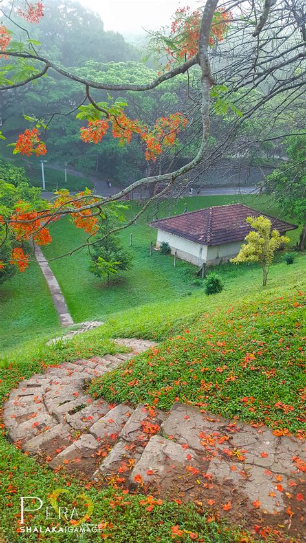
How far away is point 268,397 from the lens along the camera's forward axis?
429 centimetres

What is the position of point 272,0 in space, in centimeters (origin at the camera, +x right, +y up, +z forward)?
(152, 344, 454)

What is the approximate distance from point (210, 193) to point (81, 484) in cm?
3491

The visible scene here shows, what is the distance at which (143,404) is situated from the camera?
178 inches

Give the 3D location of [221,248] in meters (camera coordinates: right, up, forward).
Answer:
(3.94, 1.30, 20.53)

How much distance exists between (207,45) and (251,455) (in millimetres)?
4037

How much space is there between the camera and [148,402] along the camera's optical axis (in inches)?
178

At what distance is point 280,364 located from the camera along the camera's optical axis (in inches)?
187

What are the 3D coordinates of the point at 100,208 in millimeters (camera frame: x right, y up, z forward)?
(-579, 694, 3956)

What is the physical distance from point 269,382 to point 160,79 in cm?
373

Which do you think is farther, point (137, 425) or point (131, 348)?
point (131, 348)

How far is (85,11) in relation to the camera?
132 ft

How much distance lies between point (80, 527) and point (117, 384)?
7.14 ft

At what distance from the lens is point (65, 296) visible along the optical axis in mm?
17190

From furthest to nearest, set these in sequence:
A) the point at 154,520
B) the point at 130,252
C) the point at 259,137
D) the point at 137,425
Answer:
the point at 130,252, the point at 259,137, the point at 137,425, the point at 154,520

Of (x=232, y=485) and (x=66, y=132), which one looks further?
(x=66, y=132)

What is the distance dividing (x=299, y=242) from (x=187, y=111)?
19.0m

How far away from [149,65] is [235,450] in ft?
145

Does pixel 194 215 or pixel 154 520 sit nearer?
pixel 154 520

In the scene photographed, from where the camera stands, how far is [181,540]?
2781mm

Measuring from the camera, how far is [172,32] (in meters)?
5.91

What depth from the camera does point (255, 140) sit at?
15.7ft

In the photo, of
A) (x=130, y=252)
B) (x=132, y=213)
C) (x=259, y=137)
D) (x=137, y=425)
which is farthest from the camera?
(x=132, y=213)
